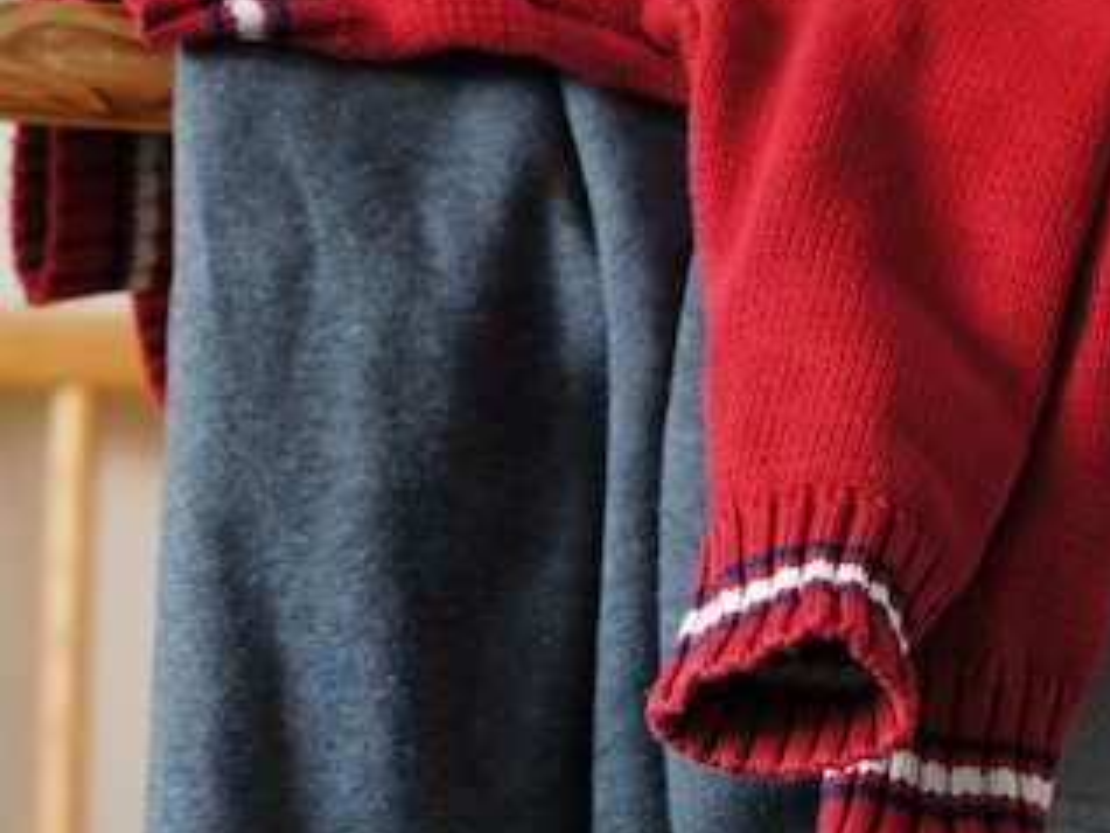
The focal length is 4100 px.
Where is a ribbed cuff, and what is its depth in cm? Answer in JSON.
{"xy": [800, 638], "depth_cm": 103.9}
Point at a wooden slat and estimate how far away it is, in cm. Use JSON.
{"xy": [64, 740], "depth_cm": 171.7}
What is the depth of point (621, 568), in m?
1.18
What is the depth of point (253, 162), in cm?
121.1
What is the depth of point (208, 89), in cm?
122.0
